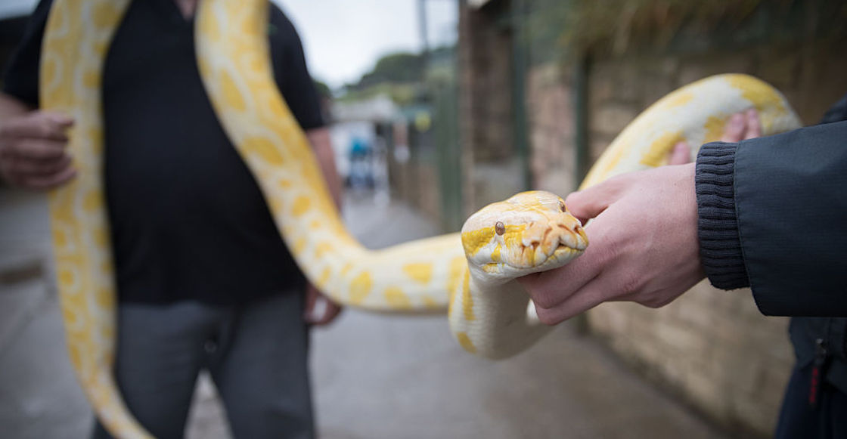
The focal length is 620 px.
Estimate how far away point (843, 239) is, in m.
0.352
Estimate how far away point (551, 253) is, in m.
0.355
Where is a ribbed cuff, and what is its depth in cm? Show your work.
Location: (718, 217)
Edges: (712, 143), (725, 288)
Size in the image = √((725 - 712)² + (288 - 143)²) = 146 px
Real size ≈ 9.0 cm
Depth = focal length · real size / size in the image = 620 · 9.0 / 146 = 38.2 cm
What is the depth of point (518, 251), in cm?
36.8
